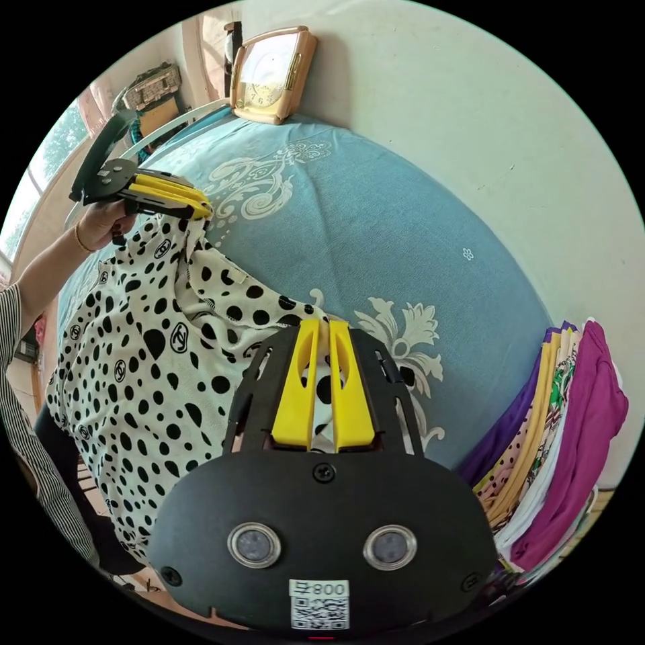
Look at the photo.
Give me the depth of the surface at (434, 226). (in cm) 22 cm
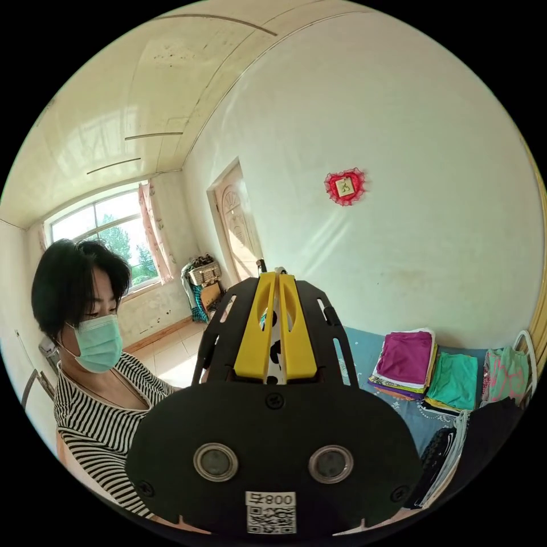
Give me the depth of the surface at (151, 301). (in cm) 239 cm
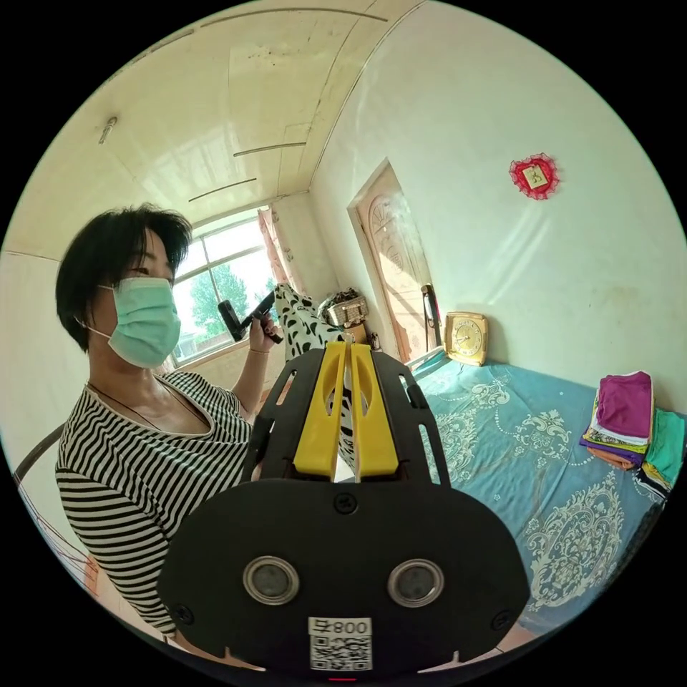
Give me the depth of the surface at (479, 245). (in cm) 88 cm
